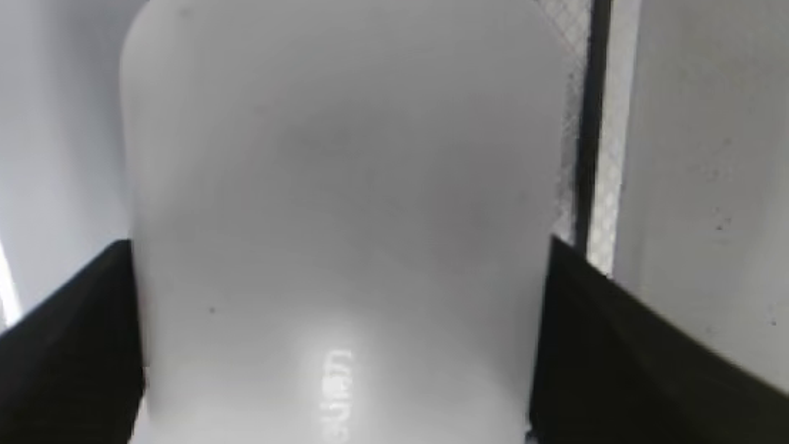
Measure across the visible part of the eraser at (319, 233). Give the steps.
Real size: about 6.0 cm
Opposite edges: (133, 233), (550, 233)
Size in pixels = 550 - 133 = 417 px
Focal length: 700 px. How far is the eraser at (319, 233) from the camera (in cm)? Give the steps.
Distance from the camera = focal length * real size / size in pixels = 700 * 6.0 / 417 = 10.1 cm
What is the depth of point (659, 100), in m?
0.139
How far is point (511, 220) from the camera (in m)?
0.100
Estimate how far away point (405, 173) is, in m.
0.098
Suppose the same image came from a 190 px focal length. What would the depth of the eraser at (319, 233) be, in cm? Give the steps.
Distance from the camera = focal length * real size / size in pixels = 190 * 6.0 / 417 = 2.7 cm
